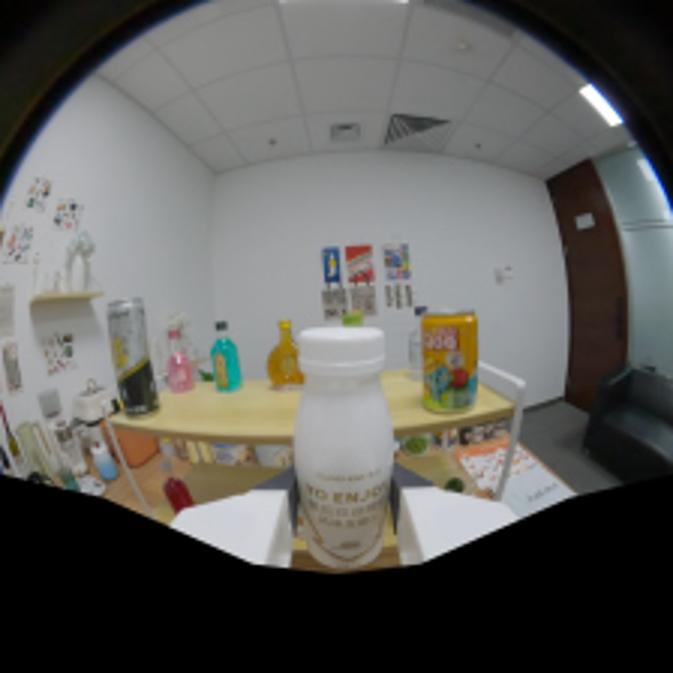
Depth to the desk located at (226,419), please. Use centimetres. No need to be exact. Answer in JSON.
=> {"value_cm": 25}
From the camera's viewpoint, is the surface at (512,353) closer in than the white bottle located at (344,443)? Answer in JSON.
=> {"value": false}
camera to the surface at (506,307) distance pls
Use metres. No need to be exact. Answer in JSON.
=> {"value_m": 2.01}
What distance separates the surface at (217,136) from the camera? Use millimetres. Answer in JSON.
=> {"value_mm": 1366}
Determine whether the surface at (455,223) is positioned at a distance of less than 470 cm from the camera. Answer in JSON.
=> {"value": true}
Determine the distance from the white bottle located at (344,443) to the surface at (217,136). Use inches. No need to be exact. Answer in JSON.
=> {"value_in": 87}
